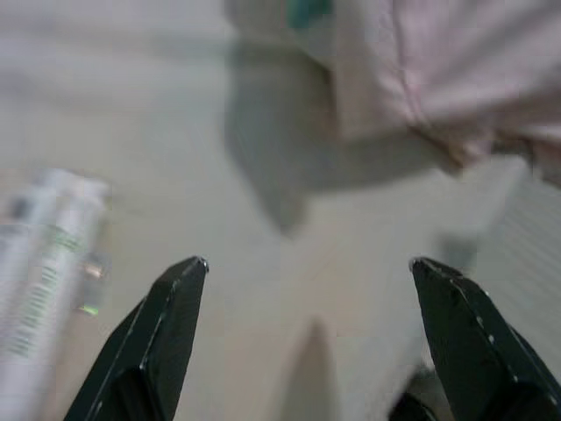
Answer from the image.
<question>I'm trying to tell which is farther from the camera, the spot at (254, 244) or the spot at (349, 96). Reply in plain English.</question>
<answer>The spot at (254, 244) is the more distant one.</answer>
<question>Assess if the spot at (215, 17) is at a larger distance from the camera than the small plastic wrapper at (45, 254). Write 1 for yes and 0 for no.</question>
<answer>1</answer>
<question>Compared with the spot at (333, 305), is the spot at (394, 208) closer to the camera? Write 1 for yes and 0 for no.</question>
<answer>0</answer>
<question>Find the distance between the small plastic wrapper at (45, 254) and the spot at (372, 48). Reply in plain English.</question>
<answer>It comes to 14.4 cm.</answer>
<question>is the spot at (372, 48) further away than 16 cm from cam
Write 1 for yes and 0 for no.</question>
<answer>0</answer>
<question>is the camera less than 30 cm away from the spot at (95, 126)
Write 1 for yes and 0 for no.</question>
<answer>1</answer>
<question>How far would I have to move to get from the spot at (394, 208) to the spot at (333, 305) in a straight line? Reply in plain English.</question>
<answer>Roughly 6.1 cm.</answer>
